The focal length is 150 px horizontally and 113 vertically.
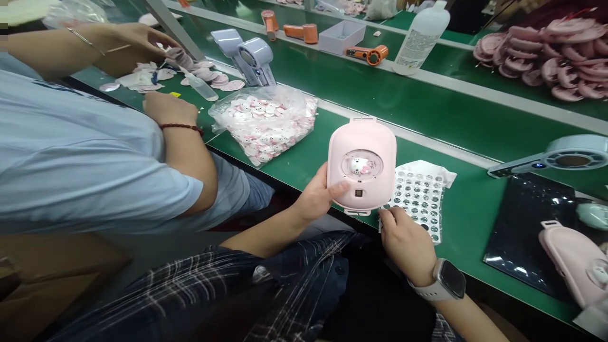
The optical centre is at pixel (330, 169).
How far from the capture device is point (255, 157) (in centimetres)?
34.2

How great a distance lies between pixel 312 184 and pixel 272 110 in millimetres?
324

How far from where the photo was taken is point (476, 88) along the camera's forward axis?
21.07 inches

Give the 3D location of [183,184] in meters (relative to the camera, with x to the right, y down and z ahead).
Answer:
(-0.237, 0.032, 0.239)

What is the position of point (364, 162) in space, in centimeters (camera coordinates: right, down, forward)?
(4.7, -1.3, 20.2)

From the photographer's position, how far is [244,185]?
0.463 m

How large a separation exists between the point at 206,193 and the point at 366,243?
432mm

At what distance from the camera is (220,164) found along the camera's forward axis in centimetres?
44.4

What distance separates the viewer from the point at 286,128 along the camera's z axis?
339mm

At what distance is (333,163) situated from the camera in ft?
0.714

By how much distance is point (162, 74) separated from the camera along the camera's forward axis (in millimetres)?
475

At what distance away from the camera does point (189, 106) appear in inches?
13.28

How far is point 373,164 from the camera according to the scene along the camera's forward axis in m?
0.202

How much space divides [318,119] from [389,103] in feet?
1.497

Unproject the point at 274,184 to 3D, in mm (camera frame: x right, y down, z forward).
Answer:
(-202, 72, 534)
